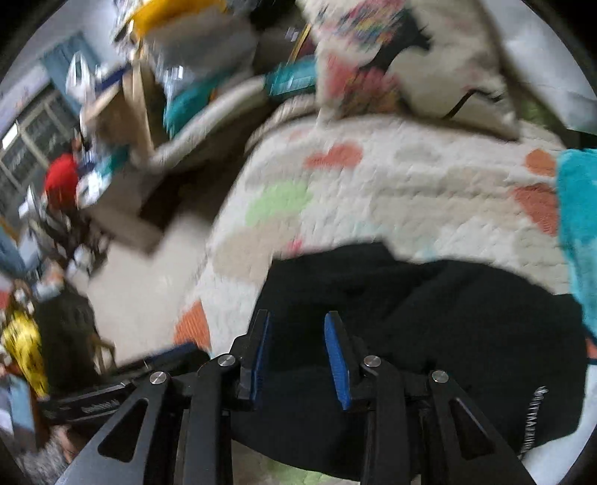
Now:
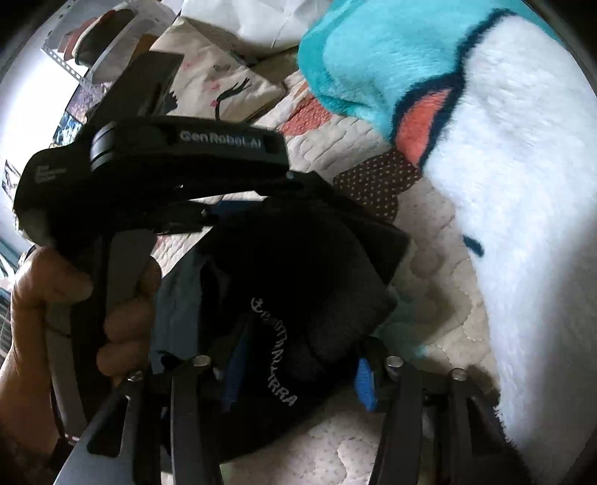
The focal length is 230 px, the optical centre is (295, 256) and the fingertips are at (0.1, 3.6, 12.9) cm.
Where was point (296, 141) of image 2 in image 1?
[524, 224]
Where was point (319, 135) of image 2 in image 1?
[540, 243]
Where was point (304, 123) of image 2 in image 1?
[534, 212]
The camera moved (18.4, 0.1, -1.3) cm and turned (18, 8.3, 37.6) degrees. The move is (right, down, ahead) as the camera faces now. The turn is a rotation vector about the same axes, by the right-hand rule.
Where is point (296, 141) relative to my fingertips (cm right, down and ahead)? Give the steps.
Same point in image 1: (524, 224)
Lens distortion: too large to triangulate
Depth by eye ~ 24.5 cm
Right of the camera ~ 0.1 cm
Down from the camera ~ -13.4 cm
From the fingertips = (right, down, depth) - fingertips = (0.1, -13.4, 24.5) - (0.1, 3.6, 12.9) = (0.0, -17.0, 11.6) cm
Between the fingers? no
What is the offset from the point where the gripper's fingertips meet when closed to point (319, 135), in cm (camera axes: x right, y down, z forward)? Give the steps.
Same point in image 1: (540, 243)
Lens distortion: too large to triangulate
Depth by eye ~ 22.3 cm
Right of the camera ~ 2.7 cm
Down from the camera ~ -13.1 cm
From the fingertips = (right, down, depth) - fingertips = (2.7, -13.1, 22.3) - (0.1, 3.6, 12.9) = (2.6, -16.7, 9.4) cm
Between the fingers? no
